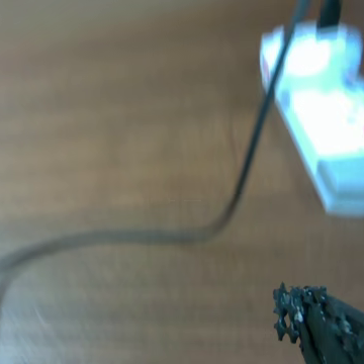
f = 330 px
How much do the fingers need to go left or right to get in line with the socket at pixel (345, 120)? That's 14.9 cm to the right.
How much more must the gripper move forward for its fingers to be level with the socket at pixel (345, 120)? Estimated 16.3 cm.
